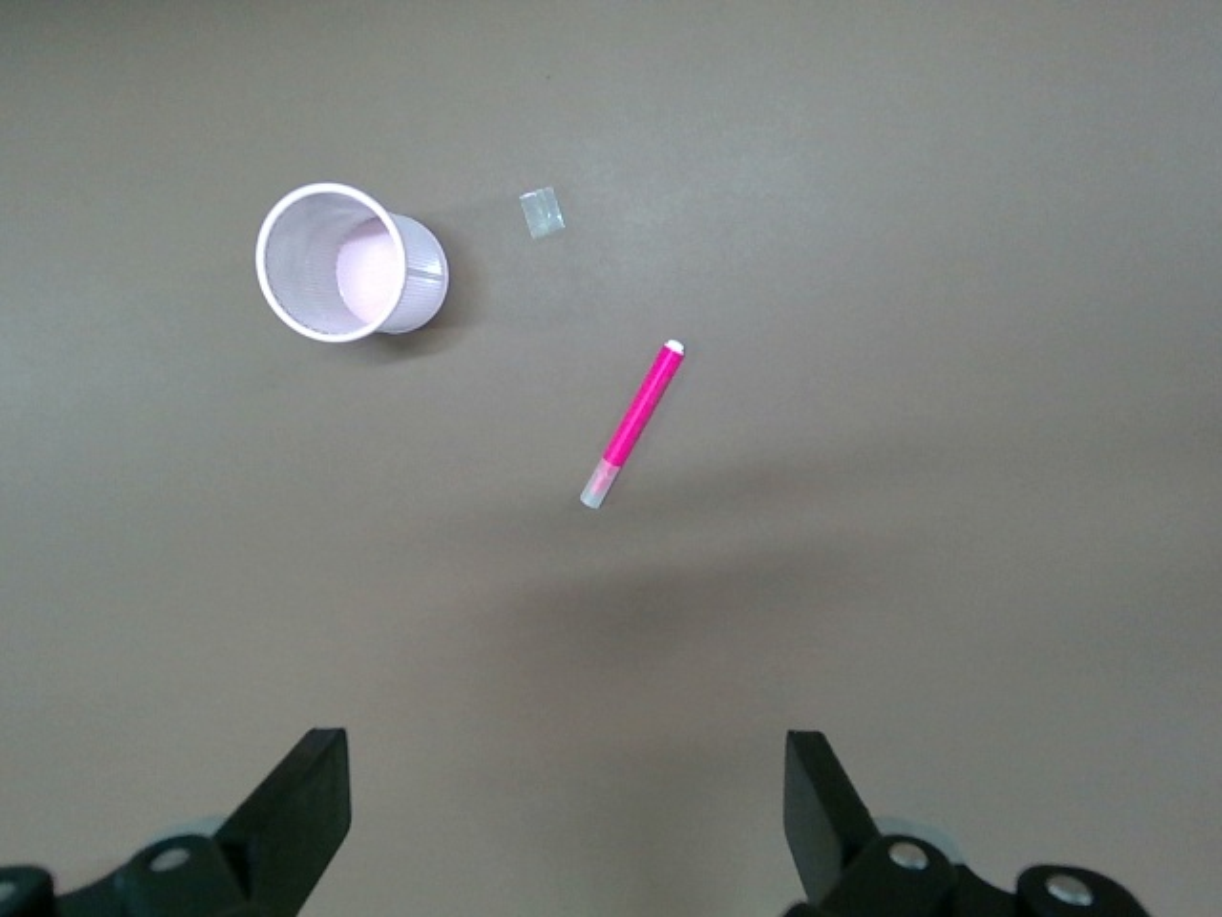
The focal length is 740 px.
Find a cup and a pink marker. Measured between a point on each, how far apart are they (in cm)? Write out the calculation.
Cup: at (350, 268), depth ≈ 48.6 cm
Pink marker: at (669, 362), depth ≈ 50.6 cm
Offset across the image ≈ 22.0 cm
Depth offset = 50.6 − 48.6 = 2.0 cm
Straight-line distance = √(offset across the image² + depth offset²) = √(22.0² + 2.0²) = 22.1 cm
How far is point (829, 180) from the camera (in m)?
0.487
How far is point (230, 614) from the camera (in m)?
0.573
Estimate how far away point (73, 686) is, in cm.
59.6
